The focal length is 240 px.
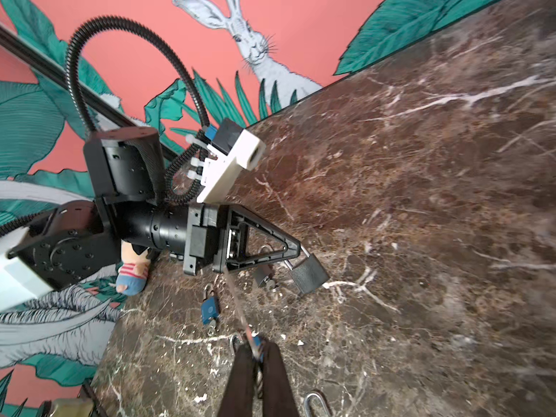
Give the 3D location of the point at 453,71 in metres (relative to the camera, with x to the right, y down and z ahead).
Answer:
(0.233, -0.171, 0.357)

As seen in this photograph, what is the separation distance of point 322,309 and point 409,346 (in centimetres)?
10.0

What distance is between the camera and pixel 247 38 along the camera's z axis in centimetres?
51.0

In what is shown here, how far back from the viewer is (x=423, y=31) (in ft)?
1.457

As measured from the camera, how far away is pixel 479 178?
280 millimetres

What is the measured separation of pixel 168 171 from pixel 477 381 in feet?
1.084

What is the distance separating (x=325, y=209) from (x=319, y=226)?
0.092 feet

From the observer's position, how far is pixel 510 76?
1.020 ft

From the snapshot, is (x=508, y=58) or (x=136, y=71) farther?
(x=136, y=71)

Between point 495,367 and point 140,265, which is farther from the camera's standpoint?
point 140,265

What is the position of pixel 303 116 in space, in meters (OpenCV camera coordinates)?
(0.051, -0.181, 0.527)

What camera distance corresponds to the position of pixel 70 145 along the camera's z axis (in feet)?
2.209

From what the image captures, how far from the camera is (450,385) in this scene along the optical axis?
0.220 m

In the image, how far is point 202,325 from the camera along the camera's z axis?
43.8 centimetres

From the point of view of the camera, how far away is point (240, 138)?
243 mm

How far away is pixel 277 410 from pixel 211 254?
7.22 inches

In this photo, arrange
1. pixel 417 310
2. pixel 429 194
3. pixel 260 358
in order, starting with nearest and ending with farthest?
pixel 260 358 → pixel 417 310 → pixel 429 194

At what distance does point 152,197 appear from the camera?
0.791 ft

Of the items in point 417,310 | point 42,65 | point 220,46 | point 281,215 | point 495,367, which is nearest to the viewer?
point 495,367

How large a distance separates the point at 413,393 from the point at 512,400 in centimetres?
6.7

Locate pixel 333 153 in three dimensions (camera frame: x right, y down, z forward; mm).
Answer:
(91, -87, 426)

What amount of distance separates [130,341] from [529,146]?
2.593 feet

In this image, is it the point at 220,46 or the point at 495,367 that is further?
the point at 220,46
